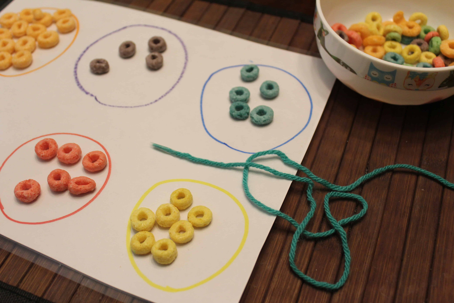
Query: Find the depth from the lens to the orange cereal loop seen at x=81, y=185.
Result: 0.312 meters.
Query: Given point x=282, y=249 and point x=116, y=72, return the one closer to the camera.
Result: Point x=282, y=249.
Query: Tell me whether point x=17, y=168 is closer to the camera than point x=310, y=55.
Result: Yep.
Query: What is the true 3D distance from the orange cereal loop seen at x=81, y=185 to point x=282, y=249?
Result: 0.125 meters.
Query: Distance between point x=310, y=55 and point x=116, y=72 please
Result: 0.141 meters.
